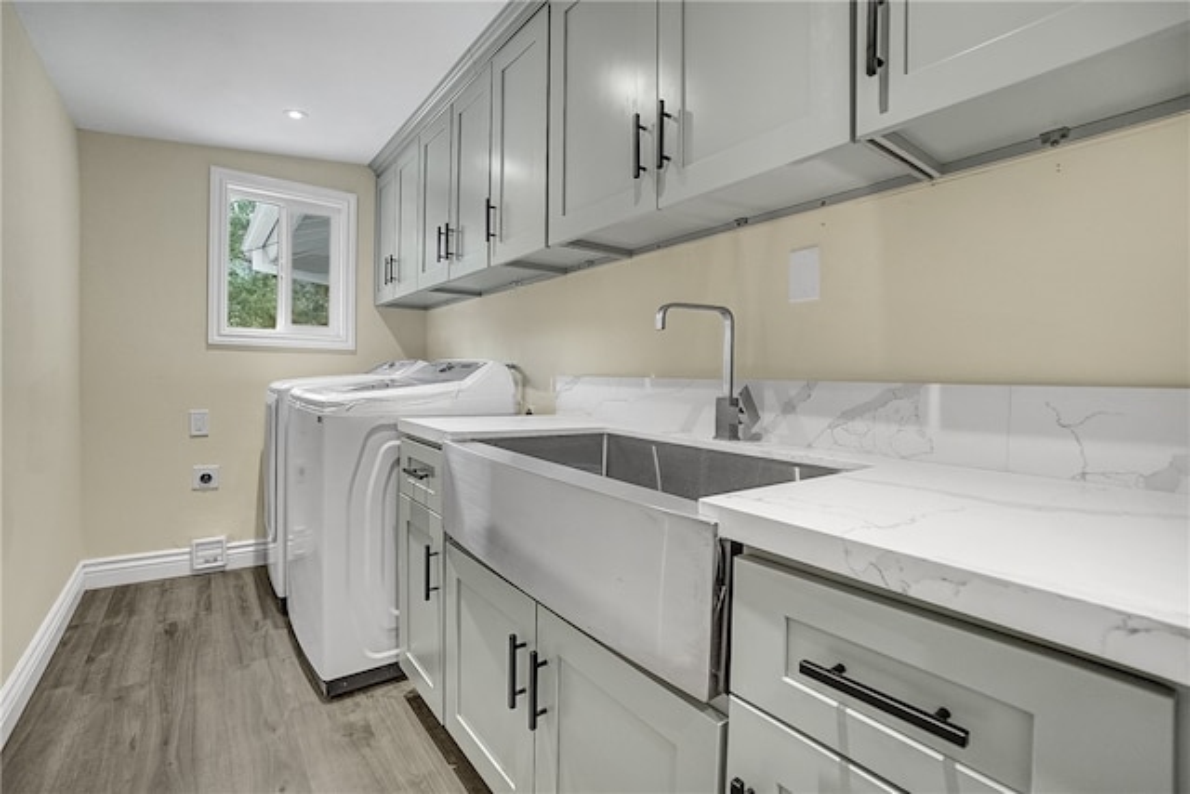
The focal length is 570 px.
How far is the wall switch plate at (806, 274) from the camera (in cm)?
137.5
